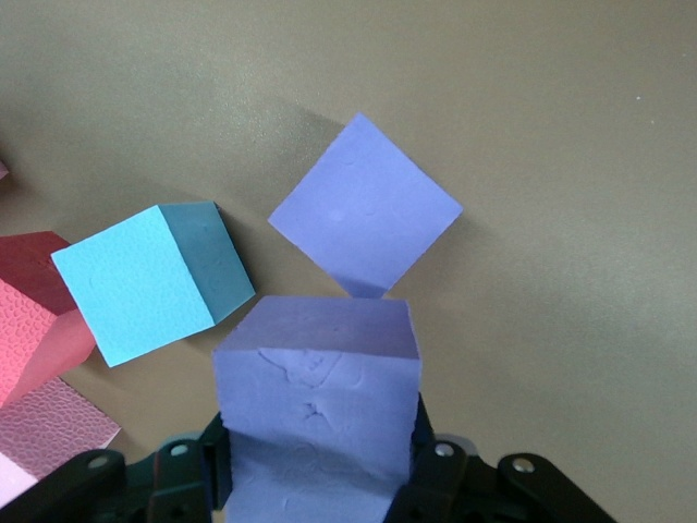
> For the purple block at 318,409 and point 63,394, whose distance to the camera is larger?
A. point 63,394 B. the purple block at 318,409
A. point 63,394
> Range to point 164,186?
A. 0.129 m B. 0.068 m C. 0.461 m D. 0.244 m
D. 0.244 m
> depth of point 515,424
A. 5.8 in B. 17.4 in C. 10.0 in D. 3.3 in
C. 10.0 in
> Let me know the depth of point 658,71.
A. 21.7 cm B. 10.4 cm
A. 21.7 cm
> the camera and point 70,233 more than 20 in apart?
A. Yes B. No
B. No
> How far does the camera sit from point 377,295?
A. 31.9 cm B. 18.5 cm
B. 18.5 cm
